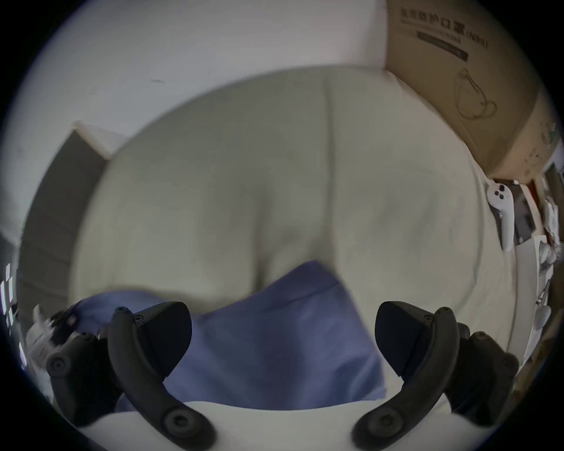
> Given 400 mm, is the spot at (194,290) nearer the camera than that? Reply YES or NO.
YES
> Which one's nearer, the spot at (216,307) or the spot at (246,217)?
the spot at (216,307)
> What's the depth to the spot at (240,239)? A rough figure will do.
191 mm
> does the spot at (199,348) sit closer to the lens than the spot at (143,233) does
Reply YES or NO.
YES
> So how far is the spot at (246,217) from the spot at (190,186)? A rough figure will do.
129 mm
